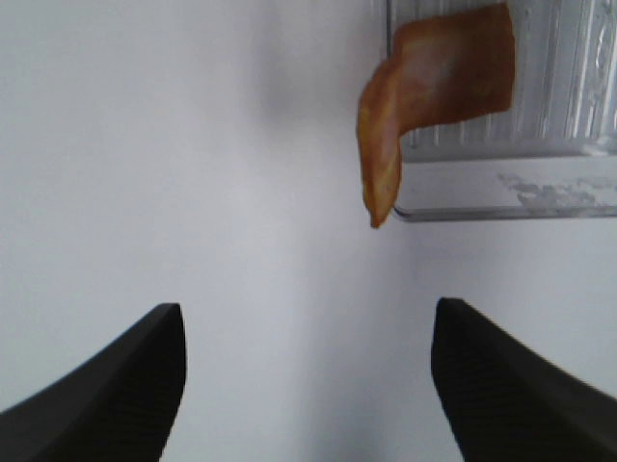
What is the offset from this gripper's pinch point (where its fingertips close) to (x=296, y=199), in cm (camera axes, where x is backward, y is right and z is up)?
(-10.9, -0.5, 3.7)

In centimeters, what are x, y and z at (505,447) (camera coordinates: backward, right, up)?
(-8.4, 3.5, -4.2)

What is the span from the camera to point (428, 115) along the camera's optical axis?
206 mm

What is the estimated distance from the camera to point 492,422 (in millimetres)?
89

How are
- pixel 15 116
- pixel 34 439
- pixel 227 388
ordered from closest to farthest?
pixel 34 439 → pixel 15 116 → pixel 227 388

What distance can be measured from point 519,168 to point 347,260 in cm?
9.1

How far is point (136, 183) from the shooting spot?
0.762ft

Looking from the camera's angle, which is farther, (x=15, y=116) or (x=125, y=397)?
(x=15, y=116)

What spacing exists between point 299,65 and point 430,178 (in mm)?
79

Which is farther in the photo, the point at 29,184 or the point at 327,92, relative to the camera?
the point at 29,184

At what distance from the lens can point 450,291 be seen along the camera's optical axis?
0.24 m

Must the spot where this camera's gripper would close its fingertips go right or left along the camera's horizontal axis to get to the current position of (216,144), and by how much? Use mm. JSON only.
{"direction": "left", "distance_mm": 42}

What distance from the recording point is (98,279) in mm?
254

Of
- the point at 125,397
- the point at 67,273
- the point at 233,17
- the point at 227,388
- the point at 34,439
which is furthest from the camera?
the point at 227,388

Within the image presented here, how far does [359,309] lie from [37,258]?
171mm

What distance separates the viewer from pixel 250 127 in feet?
0.72

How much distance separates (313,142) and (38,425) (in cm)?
16.8

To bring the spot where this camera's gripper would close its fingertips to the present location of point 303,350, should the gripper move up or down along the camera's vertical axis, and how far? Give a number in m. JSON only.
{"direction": "down", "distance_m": 0.046}

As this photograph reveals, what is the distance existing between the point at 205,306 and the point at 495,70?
181 millimetres

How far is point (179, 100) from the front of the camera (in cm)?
21.6

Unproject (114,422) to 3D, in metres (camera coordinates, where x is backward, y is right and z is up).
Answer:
(-0.080, -0.032, -0.035)

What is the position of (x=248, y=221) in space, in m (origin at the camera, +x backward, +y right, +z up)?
(-0.236, -0.029, -0.006)

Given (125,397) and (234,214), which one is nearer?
(125,397)

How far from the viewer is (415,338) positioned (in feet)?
0.84

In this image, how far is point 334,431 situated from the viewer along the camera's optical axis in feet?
0.93

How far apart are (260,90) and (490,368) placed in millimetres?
157

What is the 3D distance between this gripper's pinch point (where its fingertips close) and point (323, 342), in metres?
0.14
